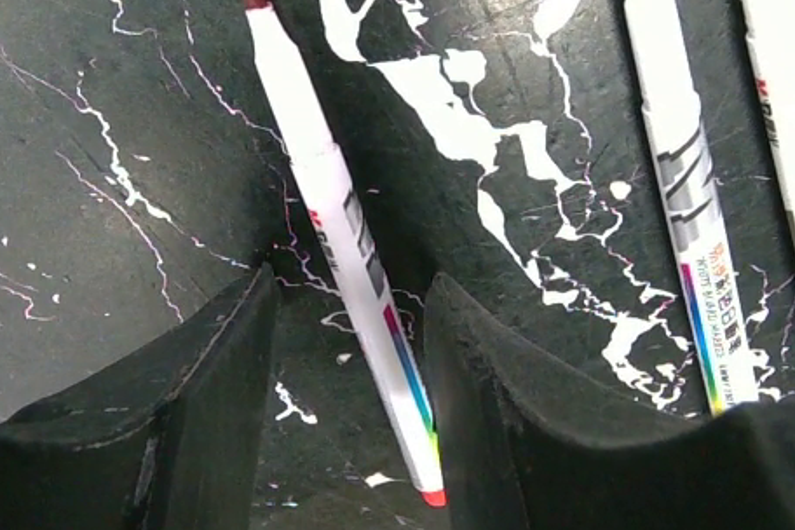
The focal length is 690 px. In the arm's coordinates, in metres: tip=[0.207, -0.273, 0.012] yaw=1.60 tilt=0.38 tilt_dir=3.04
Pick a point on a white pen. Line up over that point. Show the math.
White pen: at (778, 27)
Spot straight below the gripper: (345, 282)
Offset right in the image: about 0.075 m
Offset up in the image: about 0.058 m
Image right, in the arm's axes = (cos(yaw), sin(yaw)) = (cos(1.60), sin(1.60)) = (-0.029, 1.000)
Image up, in the arm's axes = (-sin(yaw), cos(yaw)) = (-1.000, -0.029)
Move = offset right * image right + offset up * image up = 0.075 * (-0.029, 1.000) + 0.058 * (-1.000, -0.029) = (-0.060, 0.073) m
New position = tip + move = (0.207, -0.273) + (-0.060, 0.073) = (0.147, -0.200) m
Distance to move = sqrt((-0.060)^2 + 0.073^2) = 0.094 m
Lined up before the move (within 0.02 m)? 0.094 >= 0.02, so no
